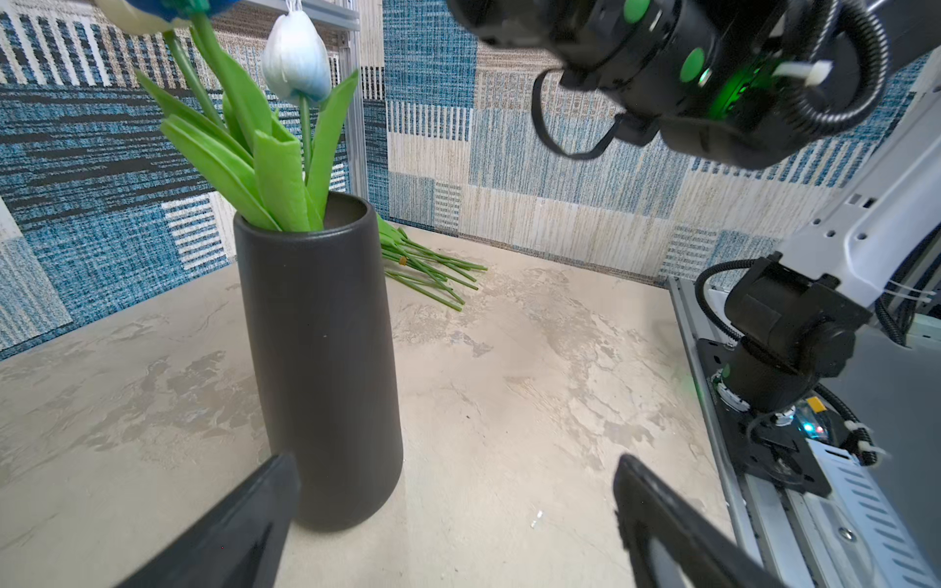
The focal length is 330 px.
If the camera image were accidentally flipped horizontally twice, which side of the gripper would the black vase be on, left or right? Left.
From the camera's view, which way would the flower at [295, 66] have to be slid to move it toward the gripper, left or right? Right.
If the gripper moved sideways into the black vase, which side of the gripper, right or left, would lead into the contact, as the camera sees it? Left.
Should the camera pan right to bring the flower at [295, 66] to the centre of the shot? No.
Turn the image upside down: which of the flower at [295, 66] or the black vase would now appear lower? The flower.
